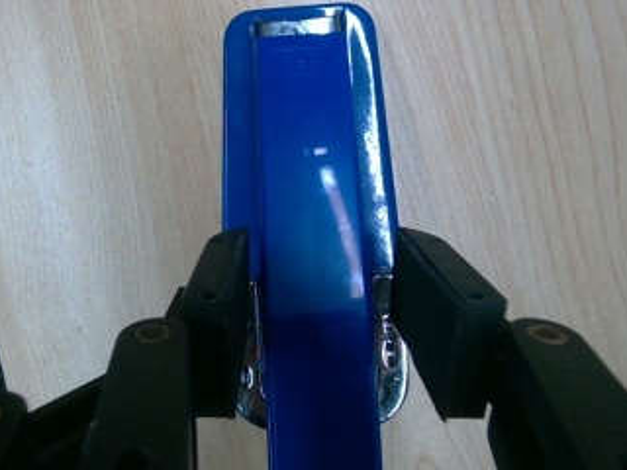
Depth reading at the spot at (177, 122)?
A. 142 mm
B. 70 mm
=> A
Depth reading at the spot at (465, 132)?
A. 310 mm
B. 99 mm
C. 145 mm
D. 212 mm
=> C
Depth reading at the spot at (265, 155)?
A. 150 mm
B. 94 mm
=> B
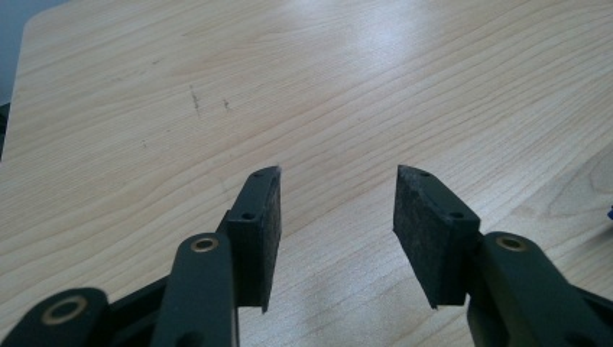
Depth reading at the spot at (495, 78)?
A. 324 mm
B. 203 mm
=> B
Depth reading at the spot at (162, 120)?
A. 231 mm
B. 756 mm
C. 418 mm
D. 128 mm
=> A
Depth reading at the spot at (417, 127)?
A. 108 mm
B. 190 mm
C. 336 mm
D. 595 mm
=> B
